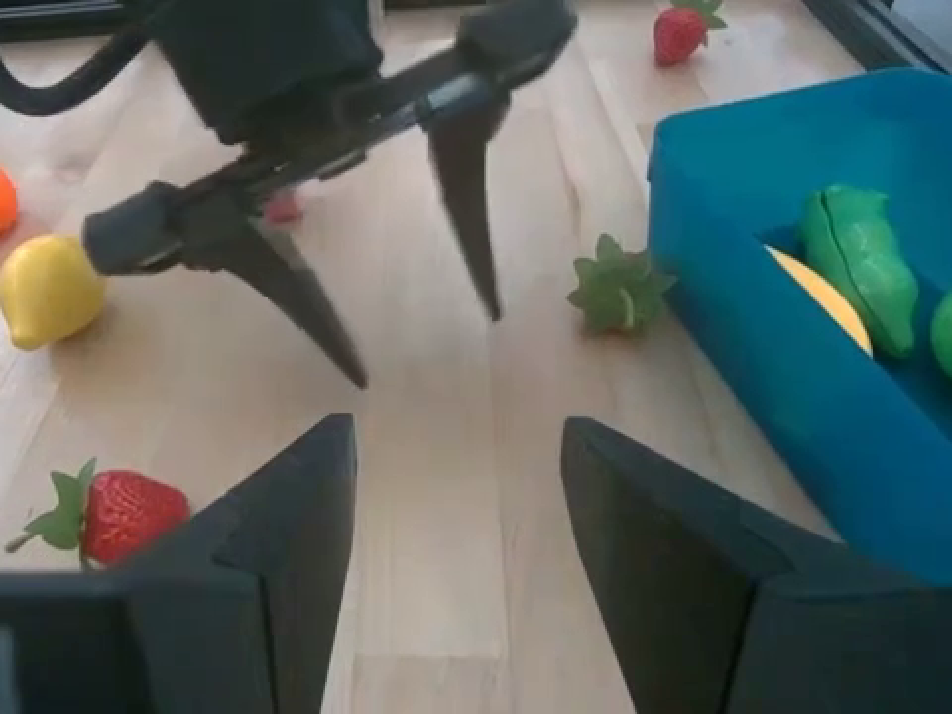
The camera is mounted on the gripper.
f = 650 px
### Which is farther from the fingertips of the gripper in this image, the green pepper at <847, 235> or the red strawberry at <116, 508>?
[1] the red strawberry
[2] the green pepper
[2] the green pepper

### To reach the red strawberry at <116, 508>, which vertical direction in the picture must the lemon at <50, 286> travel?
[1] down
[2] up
[1] down

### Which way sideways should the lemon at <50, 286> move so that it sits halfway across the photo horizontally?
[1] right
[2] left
[1] right

